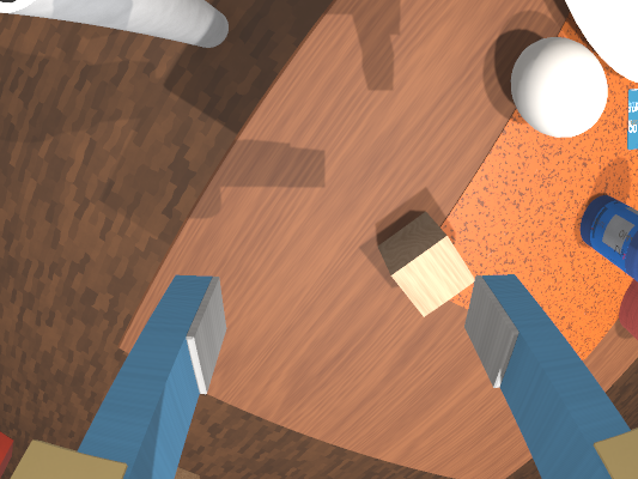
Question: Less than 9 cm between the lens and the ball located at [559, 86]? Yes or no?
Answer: No

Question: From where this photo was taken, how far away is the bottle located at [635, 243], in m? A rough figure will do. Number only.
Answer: 0.23

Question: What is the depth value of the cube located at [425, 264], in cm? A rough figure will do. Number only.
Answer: 24

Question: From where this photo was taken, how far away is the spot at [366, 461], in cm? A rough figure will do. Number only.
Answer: 144

